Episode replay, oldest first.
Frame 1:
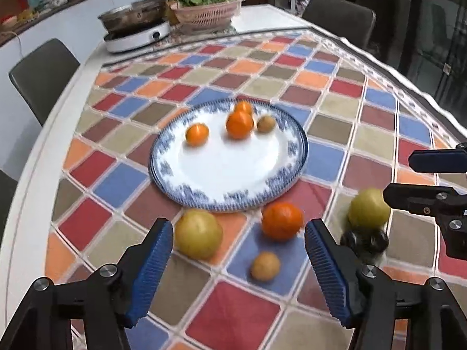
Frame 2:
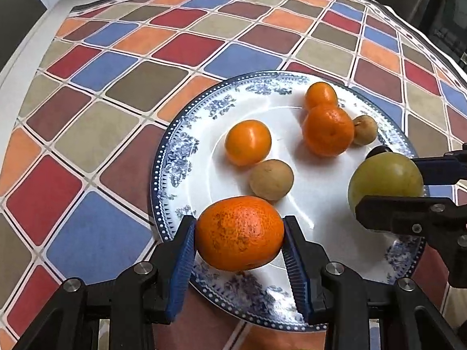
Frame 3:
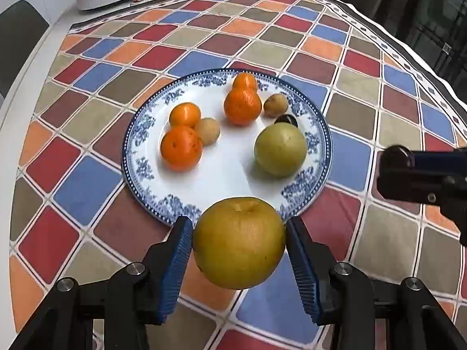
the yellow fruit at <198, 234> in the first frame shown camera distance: 21.6 cm
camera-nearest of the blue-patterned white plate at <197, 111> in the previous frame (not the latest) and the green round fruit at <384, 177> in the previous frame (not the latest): The green round fruit
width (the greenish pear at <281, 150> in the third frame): 4.5 cm
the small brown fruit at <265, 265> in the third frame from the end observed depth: 20.9 cm
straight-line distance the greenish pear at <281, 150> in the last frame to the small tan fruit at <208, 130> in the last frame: 7.6 cm
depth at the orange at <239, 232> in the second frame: 9.4 cm
